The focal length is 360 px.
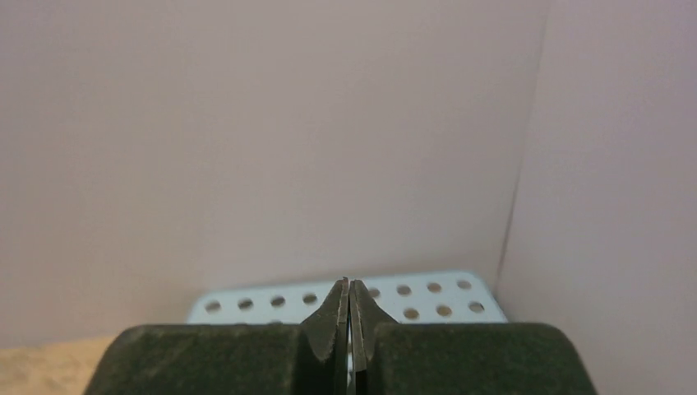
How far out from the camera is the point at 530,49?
436mm

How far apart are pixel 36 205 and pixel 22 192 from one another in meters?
0.018

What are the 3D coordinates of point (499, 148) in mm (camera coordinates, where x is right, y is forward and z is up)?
(196, 482, 72)

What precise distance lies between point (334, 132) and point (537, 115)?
259 millimetres

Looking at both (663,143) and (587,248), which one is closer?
(663,143)

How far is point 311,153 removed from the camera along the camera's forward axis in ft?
1.450

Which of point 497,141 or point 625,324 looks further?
point 497,141

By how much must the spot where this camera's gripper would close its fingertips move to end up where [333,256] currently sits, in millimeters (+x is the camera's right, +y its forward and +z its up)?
(-28, 357, -41)

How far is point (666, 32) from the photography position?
0.954 feet

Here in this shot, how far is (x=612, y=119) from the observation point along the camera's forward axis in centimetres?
34.4

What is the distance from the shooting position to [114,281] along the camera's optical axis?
458 mm

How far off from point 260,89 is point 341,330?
0.370 meters

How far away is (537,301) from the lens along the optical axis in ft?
1.534

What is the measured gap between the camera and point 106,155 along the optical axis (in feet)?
1.311

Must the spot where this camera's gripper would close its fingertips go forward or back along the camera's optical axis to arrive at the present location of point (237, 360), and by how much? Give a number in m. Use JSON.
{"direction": "back", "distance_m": 0.115}

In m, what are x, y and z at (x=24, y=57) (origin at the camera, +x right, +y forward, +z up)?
(-0.330, 0.353, 0.144)

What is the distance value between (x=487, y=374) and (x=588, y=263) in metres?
0.428

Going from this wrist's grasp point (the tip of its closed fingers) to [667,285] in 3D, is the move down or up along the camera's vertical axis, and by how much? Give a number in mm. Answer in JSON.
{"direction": "down", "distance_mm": 35}

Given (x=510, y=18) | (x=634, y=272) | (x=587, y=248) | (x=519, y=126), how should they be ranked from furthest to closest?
(x=519, y=126) > (x=510, y=18) > (x=587, y=248) > (x=634, y=272)

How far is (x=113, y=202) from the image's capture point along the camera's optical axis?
42.1 centimetres

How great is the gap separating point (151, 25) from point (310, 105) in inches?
7.08

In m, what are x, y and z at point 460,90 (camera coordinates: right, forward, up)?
(0.132, 0.443, 0.138)

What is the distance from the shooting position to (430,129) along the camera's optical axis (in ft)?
1.496

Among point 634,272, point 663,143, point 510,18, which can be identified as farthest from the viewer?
point 510,18

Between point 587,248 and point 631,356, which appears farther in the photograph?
point 587,248

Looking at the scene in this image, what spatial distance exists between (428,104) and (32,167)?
460 mm

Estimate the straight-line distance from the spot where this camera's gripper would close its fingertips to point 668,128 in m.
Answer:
0.315
